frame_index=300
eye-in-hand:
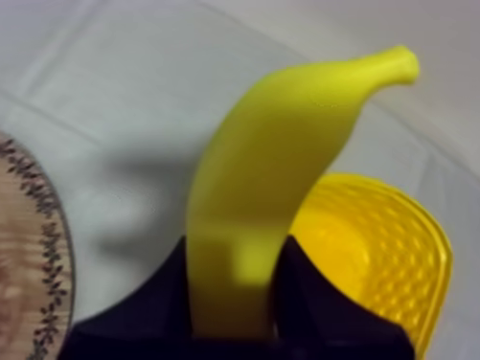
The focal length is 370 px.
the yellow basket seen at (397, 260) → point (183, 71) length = 0.30 m.
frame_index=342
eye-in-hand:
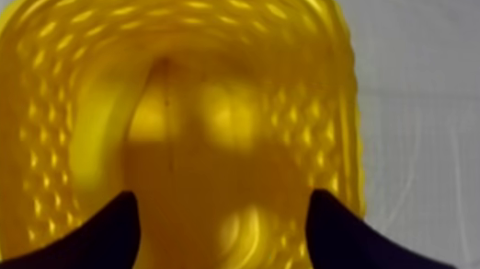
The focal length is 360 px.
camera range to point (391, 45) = 0.29 m.
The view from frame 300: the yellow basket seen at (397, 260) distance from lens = 0.35 m.
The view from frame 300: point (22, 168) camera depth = 0.32 m.
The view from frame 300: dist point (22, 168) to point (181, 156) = 0.16 m.
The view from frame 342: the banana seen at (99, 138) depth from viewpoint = 0.22 m.
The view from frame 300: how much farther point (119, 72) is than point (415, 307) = 0.05 m.
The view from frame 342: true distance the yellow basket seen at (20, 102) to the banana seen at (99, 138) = 0.07 m.
